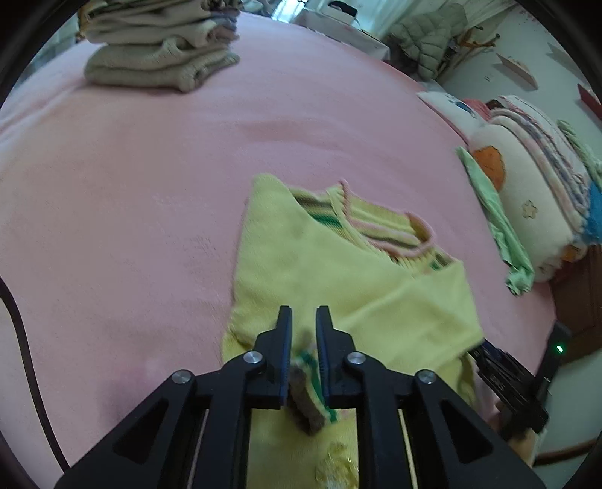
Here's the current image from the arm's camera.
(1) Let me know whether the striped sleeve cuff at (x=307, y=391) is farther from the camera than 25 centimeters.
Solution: nope
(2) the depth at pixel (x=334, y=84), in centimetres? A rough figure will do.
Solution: 42
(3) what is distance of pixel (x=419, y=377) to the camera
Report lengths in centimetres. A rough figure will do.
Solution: 6
